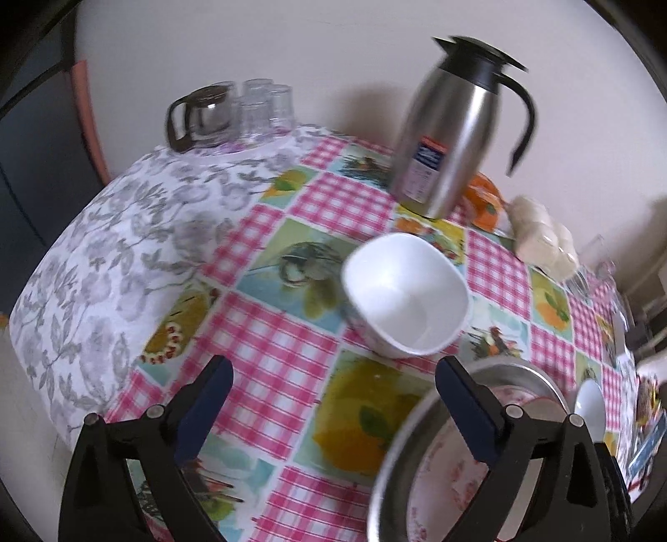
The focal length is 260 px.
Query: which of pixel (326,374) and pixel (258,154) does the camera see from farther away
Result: Pixel (258,154)
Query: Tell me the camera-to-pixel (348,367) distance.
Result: 8.8 in
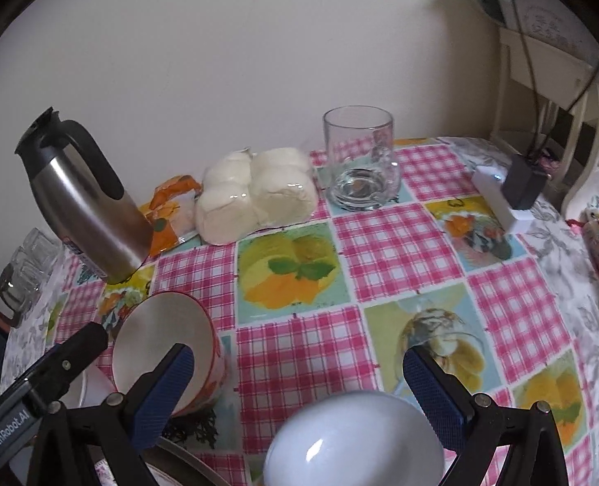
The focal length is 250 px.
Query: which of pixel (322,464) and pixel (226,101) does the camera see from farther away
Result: Pixel (226,101)
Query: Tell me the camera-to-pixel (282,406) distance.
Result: 7.0 in
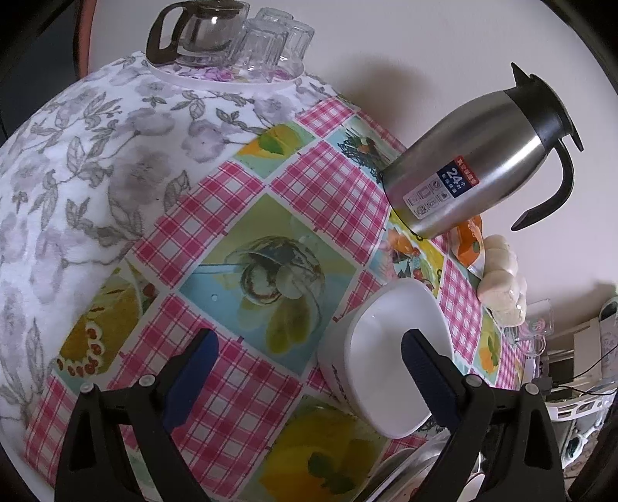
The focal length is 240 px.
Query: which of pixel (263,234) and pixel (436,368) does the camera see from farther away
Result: Pixel (263,234)
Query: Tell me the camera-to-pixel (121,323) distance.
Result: 4.9 in
